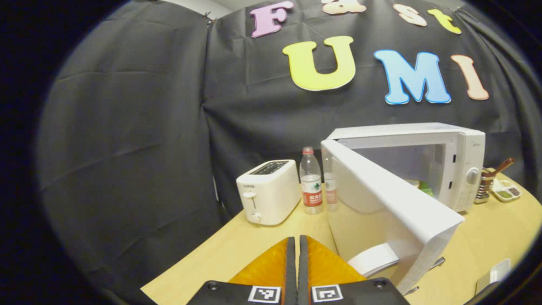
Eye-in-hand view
Q: Let me know the depth of the spot at pixel column 280, row 213. Report lengths in metres.
A: About 0.504 meters.
Q: I need to know which of the spot at pixel column 178, row 177 and the spot at pixel column 274, row 193 is farther from the camera.
A: The spot at pixel column 178, row 177.
Q: From the camera's point of view, is the spot at pixel column 320, row 260 or the spot at pixel column 201, row 203 farther away?
A: The spot at pixel column 201, row 203.
Q: How far is the spot at pixel column 237, row 139 from where the picture was taken (metres)?
A: About 0.880 meters.
